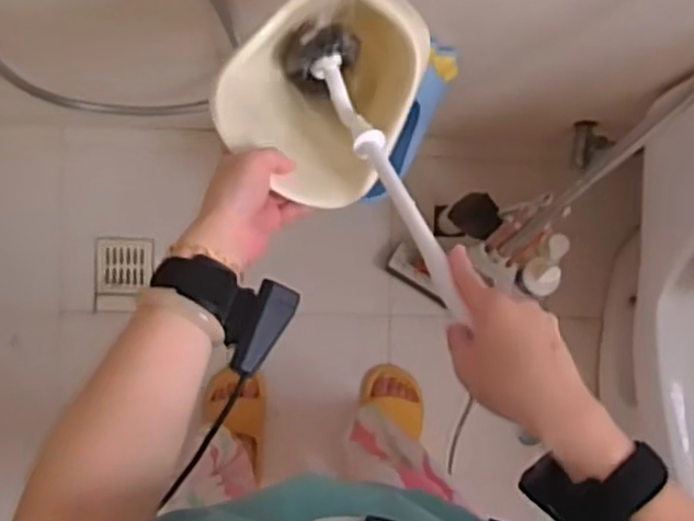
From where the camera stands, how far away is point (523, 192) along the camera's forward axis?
4.786 feet

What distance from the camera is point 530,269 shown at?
1.234 meters

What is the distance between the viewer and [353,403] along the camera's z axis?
138.0cm

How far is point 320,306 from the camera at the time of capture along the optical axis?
1.380m

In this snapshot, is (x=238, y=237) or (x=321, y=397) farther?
(x=321, y=397)

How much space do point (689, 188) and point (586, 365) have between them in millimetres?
488

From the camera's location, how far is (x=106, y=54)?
1029 millimetres

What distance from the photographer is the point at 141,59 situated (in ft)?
3.436

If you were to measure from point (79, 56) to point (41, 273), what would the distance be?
0.511 meters

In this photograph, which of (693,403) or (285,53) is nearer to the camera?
(285,53)

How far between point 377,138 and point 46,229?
0.908 meters

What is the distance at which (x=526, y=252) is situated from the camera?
1279 millimetres

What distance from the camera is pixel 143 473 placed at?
0.463 m

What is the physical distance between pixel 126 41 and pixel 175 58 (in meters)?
0.064

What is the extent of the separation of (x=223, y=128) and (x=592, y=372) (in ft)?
3.269

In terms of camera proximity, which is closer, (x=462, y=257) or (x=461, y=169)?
(x=462, y=257)

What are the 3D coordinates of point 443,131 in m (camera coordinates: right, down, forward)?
(0.175, -0.231, 1.452)

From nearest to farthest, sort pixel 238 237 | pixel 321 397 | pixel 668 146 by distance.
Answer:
1. pixel 238 237
2. pixel 668 146
3. pixel 321 397

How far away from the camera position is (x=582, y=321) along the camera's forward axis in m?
1.420

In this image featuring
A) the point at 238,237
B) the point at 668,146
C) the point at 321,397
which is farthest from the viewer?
the point at 321,397

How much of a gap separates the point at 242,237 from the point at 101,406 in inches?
6.35

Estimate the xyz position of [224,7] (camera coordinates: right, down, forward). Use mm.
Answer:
(-128, -264, 858)

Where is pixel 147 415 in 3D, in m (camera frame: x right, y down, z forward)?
(-0.120, 0.094, 0.477)
